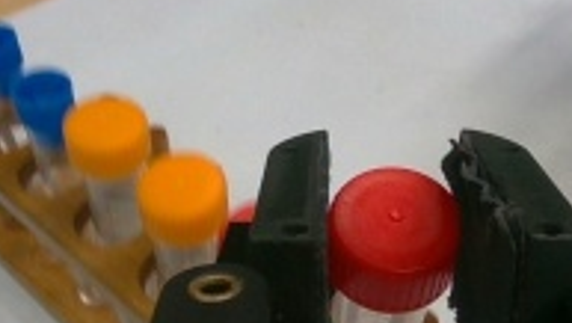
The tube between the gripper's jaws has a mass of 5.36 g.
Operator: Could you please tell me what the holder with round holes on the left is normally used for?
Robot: Holding tubes upright
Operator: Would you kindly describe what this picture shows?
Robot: A black gripper is positioned around a red-capped tube, with orange- and blue-capped tubes standing in a brown rack to the left on a pale surface.
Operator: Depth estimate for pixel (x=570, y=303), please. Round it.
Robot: Pixel (x=570, y=303) lies at roughly 7 centimeters from the camera.
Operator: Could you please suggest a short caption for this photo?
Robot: Robot gripper among capped tubes
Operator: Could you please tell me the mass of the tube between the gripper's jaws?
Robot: The tube between the gripper's jaws has a mass of 5.36 g.
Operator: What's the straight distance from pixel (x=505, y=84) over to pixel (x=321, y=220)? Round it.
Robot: Measured point to point, pixel (x=505, y=84) and pixel (x=321, y=220) are 32 centimeters apart.
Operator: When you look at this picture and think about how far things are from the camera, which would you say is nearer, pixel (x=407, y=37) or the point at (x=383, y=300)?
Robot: Of pixel (x=407, y=37) and the point at (x=383, y=300), the camera is closer to the point at (x=383, y=300).
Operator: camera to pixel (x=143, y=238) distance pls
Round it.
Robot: The depth of pixel (x=143, y=238) is 19 centimeters.
